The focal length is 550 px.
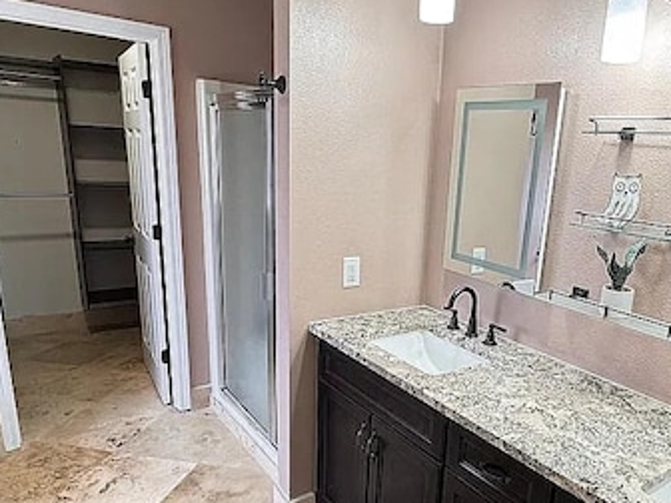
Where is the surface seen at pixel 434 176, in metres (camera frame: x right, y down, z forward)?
(0.45, -0.32, 2.40)

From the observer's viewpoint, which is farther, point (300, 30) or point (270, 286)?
point (270, 286)

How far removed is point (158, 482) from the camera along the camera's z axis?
8.96 ft

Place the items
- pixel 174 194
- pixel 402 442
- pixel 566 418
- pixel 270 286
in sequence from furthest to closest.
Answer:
pixel 174 194
pixel 270 286
pixel 402 442
pixel 566 418

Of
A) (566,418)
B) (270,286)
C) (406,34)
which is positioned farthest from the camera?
(270,286)

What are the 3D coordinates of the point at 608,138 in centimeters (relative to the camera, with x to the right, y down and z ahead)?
(89, -36, 170)

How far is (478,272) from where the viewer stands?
2191 mm

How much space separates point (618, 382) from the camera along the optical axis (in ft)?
5.45

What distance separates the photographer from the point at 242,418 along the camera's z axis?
310cm

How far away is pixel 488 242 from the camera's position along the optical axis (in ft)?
7.00

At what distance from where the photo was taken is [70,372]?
13.4 feet

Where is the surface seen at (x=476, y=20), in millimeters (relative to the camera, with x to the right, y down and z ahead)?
(572, -893, 2185)

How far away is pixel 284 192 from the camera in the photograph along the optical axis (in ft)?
7.05

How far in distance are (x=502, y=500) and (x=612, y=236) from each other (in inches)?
36.1

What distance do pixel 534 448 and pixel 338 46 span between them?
156 cm

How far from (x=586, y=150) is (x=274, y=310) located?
146 centimetres

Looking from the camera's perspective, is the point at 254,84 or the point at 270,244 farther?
the point at 254,84

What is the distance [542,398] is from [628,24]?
1.10 metres

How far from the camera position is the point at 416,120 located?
2.34 meters

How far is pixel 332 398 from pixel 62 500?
1.42 meters

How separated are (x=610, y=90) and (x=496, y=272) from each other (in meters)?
0.77

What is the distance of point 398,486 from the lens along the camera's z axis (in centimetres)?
181

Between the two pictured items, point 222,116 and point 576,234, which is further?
point 222,116
